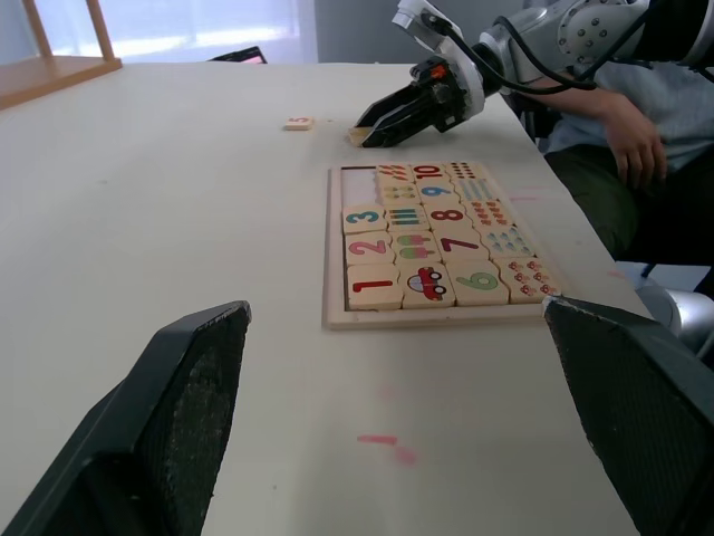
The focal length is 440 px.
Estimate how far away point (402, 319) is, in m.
0.214
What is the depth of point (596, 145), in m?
0.902
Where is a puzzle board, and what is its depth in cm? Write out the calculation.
Location: (432, 248)
Edges: (326, 247), (534, 239)
Size in pixels = sqrt((534 - 326)^2 + (247 - 239)^2) = 208 px
Actual size ≈ 13.1 cm
Distance = focal length * actual size / size in pixels = 440 * 13.1 / 208 = 27.7 cm
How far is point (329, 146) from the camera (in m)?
0.417
